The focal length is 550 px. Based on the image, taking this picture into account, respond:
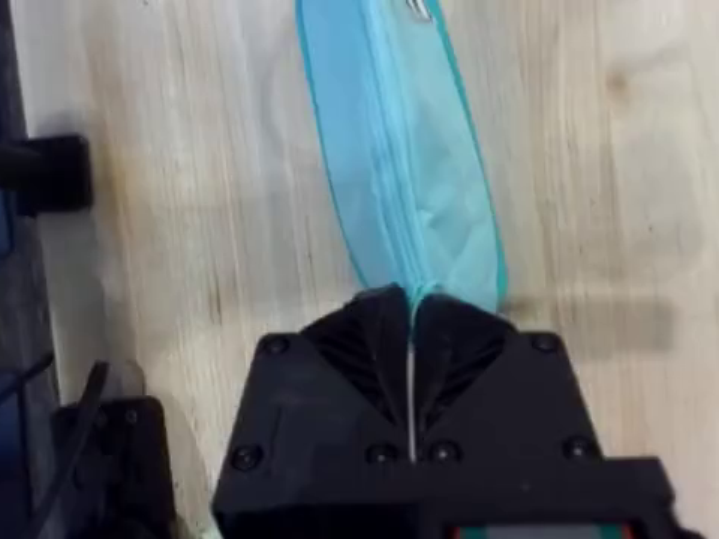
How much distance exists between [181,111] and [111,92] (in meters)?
0.048

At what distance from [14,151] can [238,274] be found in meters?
0.139

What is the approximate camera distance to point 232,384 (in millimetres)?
348

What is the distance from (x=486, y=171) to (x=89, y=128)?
0.820 feet

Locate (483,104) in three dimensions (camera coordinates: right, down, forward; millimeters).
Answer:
(72, -96, 311)

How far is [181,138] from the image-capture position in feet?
1.141

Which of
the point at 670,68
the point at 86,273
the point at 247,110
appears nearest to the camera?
the point at 670,68

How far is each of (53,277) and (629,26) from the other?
382mm

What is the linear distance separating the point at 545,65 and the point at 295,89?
147 mm

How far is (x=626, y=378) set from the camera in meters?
0.301

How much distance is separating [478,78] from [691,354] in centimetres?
19.8

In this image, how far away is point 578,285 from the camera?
30.4 cm

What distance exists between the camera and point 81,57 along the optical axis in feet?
1.178

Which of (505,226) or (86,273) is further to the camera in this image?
(86,273)

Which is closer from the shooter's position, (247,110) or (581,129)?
(581,129)

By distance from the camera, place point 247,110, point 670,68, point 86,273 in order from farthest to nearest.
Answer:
point 86,273 → point 247,110 → point 670,68

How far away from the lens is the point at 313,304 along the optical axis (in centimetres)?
33.6

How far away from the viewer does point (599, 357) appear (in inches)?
11.93

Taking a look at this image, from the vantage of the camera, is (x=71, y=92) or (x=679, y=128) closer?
(x=679, y=128)

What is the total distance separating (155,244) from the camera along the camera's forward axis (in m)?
0.354

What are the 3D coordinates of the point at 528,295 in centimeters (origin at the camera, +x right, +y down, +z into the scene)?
(9.7, 1.5, 31.0)

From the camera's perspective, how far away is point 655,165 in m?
0.293

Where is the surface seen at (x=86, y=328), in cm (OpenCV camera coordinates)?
(-17.3, 3.8, 36.6)
